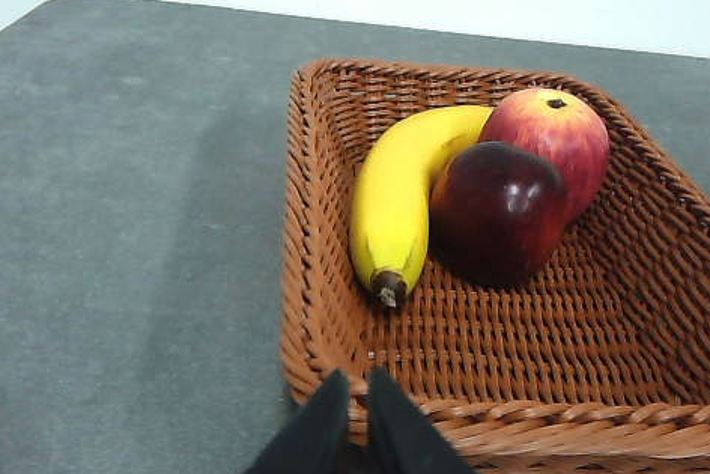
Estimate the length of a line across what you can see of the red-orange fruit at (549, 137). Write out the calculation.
Real size ≈ 6.6 cm
Opposite edges: (508, 97), (600, 186)
Size in the image = sqrt((600 - 508)^2 + (186 - 97)^2) = 128 px
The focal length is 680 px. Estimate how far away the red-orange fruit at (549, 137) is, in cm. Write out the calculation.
Depth = focal length * real size / size in the image = 680 * 6.6 / 128 = 35.1 cm
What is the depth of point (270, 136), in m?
0.47
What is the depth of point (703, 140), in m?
0.54
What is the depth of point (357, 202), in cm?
32.0
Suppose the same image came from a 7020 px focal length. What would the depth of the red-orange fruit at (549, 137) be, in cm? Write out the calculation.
Depth = focal length * real size / size in the image = 7020 * 6.6 / 128 = 362.0 cm
